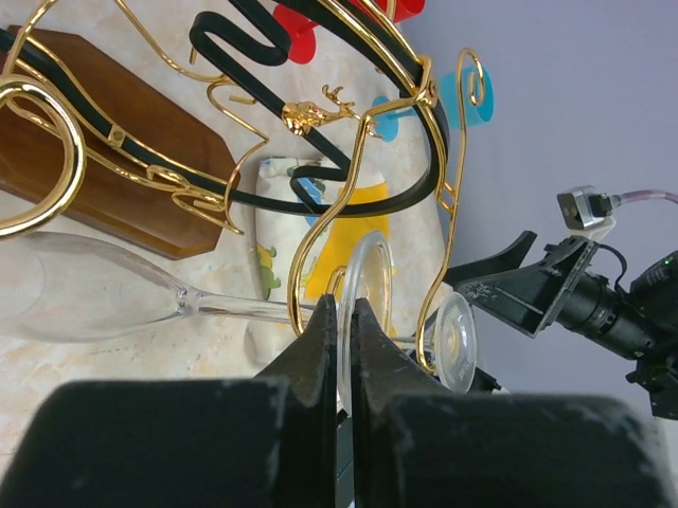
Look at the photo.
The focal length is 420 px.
The spot at pixel (x=564, y=21) — depth in m? Format: JSON
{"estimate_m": 0.632}
I need to know: is the spot at pixel (x=221, y=247) over 0.93 m from the camera? Format: JSON
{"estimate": false}
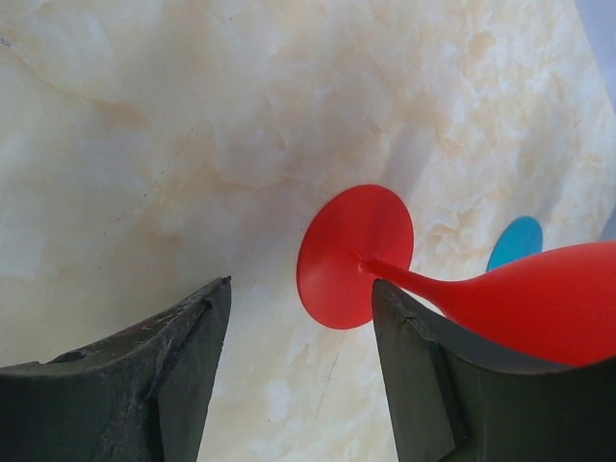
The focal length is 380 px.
The spot at pixel (x=60, y=32) — depth in m? Format: JSON
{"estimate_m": 0.102}
I need to know: is the spot at pixel (x=393, y=308) over 0.25 m from the camera? Format: JSON
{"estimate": false}
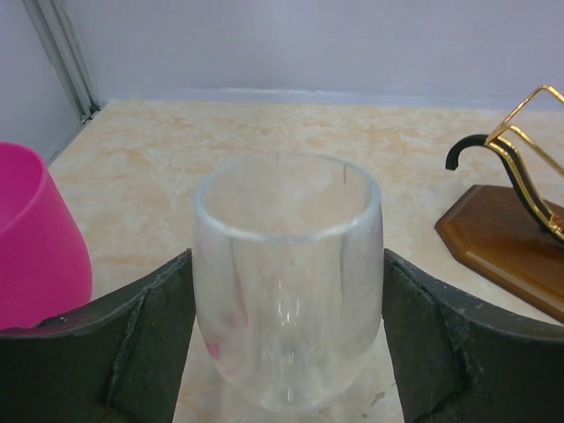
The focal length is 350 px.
The spot at pixel (x=313, y=326) — depth in m? Format: JSON
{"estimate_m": 0.115}
I need to know: is the spot at pixel (x=94, y=175) over 0.3 m from the camera? Format: JSON
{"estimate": true}
